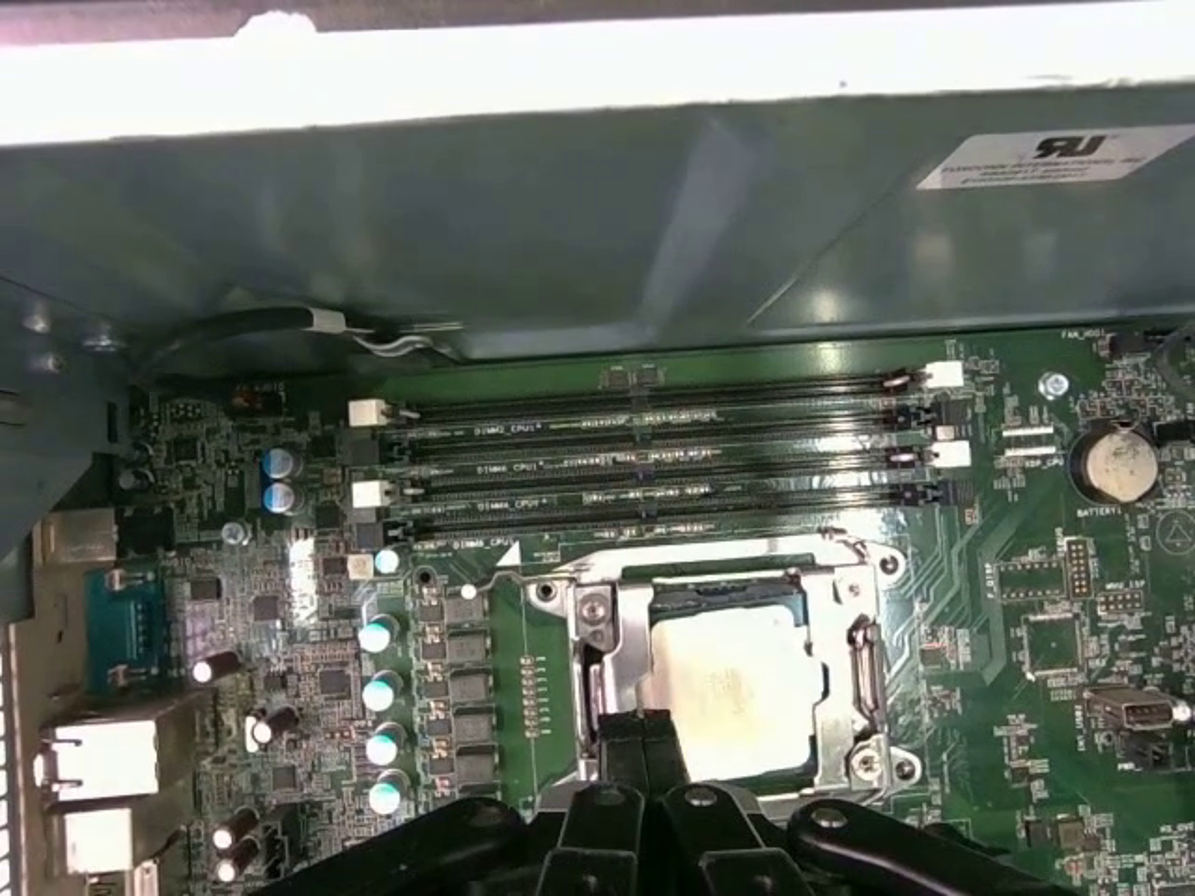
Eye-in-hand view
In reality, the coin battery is 24 millimeters wide.
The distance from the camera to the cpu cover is 197 millimeters.
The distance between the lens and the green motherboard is 205 millimeters.
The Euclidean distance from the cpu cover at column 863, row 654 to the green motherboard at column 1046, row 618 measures 56 millimeters.
